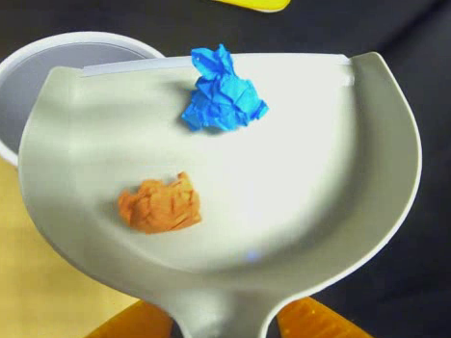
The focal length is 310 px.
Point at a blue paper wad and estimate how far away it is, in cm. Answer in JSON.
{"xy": [221, 94], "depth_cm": 16.8}
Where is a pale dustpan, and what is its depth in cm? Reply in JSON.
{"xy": [280, 181], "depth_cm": 17.1}
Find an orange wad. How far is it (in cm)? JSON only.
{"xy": [159, 204], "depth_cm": 15.6}
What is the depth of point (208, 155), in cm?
17.5
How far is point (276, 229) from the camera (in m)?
0.160
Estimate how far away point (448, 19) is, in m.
0.401
